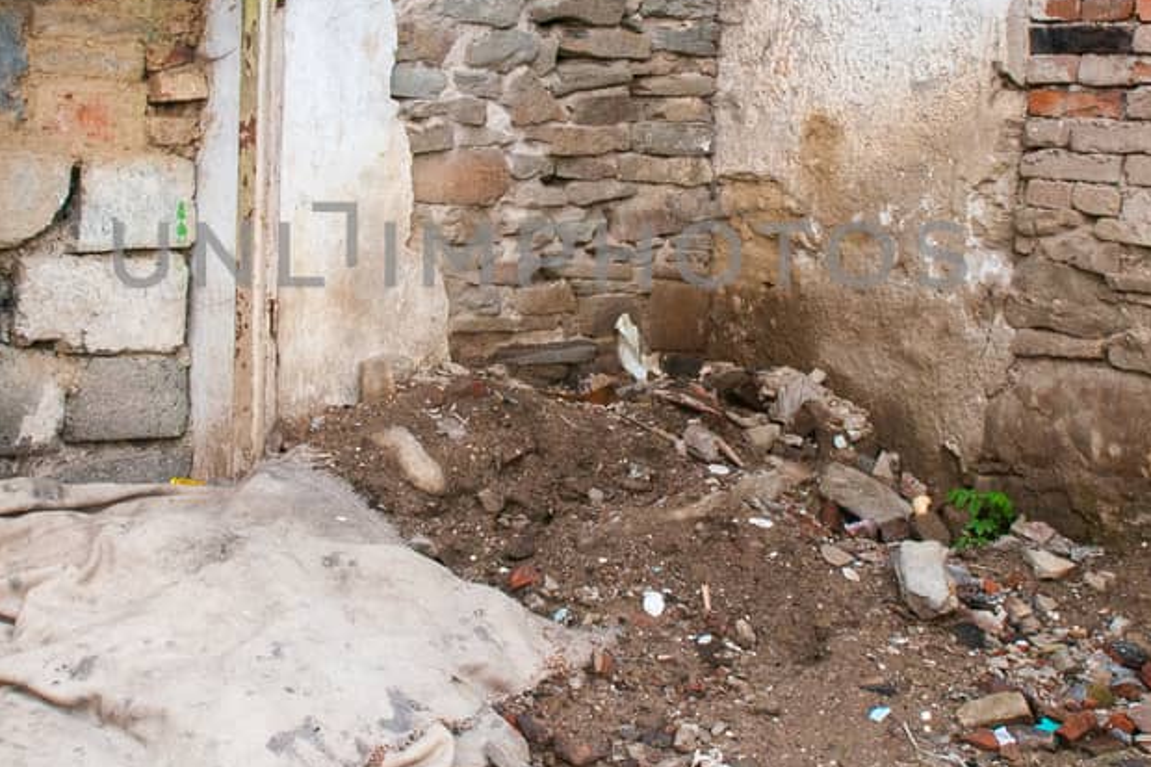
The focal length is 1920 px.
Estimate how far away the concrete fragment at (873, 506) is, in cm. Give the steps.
Endpoints: (817, 486), (917, 518)
True size ≈ 27.9 cm
Apparent size = √((917 - 817)² + (518 - 486)²) = 105 px
Depth = focal length × true size / apparent size = 1920 × 27.9 / 105 = 510.2 cm
